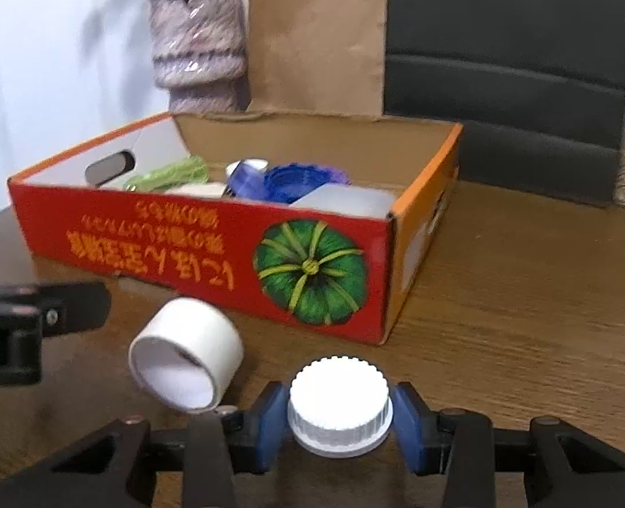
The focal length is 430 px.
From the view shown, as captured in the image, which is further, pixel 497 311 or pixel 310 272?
pixel 497 311

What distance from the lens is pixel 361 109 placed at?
19.20 inches

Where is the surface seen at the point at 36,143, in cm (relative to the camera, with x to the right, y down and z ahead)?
(-72.6, -30.3, 94.5)

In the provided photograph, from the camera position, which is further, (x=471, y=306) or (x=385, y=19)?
(x=385, y=19)

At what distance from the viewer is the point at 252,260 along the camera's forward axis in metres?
0.216

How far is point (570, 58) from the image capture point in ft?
1.087

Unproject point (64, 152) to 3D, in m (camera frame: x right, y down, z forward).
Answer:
(-0.234, -0.099, 0.351)

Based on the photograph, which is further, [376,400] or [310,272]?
[310,272]

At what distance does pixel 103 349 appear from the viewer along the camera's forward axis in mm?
218

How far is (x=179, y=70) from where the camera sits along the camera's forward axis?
0.516 meters

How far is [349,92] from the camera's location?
0.486 m

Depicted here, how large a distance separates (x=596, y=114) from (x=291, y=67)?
36.0cm

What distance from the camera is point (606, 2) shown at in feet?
0.937

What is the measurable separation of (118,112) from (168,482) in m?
0.804

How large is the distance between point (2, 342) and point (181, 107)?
21.05 inches

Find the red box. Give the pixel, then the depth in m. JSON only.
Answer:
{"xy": [200, 242], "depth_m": 0.226}

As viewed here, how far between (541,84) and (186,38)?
423mm

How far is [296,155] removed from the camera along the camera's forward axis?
43.6 centimetres
